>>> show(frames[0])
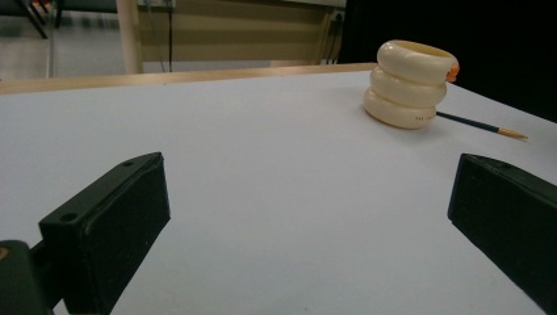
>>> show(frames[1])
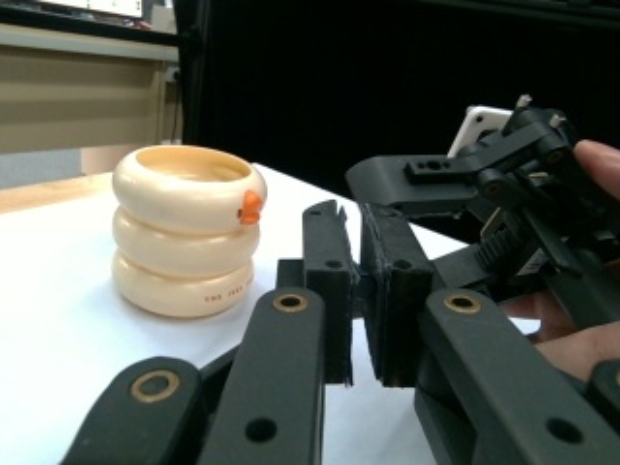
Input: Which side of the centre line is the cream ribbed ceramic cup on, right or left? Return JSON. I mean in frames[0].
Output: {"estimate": "right"}
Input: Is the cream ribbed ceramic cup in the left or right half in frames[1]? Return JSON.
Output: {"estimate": "left"}
